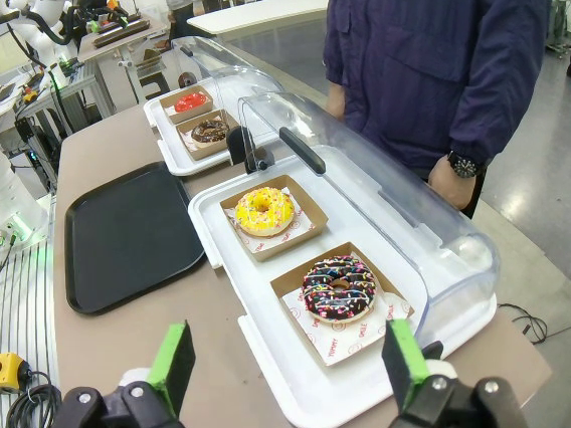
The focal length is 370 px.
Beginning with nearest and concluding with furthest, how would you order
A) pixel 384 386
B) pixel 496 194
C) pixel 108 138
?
pixel 384 386, pixel 108 138, pixel 496 194

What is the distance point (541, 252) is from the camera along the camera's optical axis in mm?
1384

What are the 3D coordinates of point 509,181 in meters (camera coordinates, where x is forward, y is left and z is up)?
(1.771, -1.240, 0.184)

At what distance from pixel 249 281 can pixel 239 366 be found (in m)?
0.13

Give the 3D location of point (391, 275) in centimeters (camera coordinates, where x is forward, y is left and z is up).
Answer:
(46.7, -14.1, -8.1)

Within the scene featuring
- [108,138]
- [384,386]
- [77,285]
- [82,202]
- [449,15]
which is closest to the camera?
[384,386]

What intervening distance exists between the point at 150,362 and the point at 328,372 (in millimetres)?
243

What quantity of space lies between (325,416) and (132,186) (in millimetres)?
660

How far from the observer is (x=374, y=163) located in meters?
0.48

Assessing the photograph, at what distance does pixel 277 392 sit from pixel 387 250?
0.24m

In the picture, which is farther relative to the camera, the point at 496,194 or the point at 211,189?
the point at 496,194

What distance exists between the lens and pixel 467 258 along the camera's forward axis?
0.34 metres

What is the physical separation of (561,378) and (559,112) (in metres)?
2.08

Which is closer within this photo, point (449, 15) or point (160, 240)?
point (449, 15)

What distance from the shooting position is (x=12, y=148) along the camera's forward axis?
5.229 ft

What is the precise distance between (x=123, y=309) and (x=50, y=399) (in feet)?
0.93

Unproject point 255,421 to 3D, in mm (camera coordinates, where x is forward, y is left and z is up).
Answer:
(368, 31, -234)

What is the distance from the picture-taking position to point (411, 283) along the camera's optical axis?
0.45 meters

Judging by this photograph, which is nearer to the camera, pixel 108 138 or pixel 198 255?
pixel 198 255

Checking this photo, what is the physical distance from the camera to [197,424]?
375mm

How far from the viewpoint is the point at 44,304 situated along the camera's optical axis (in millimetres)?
787

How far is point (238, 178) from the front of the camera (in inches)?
26.64

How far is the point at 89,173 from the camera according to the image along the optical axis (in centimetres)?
90.5
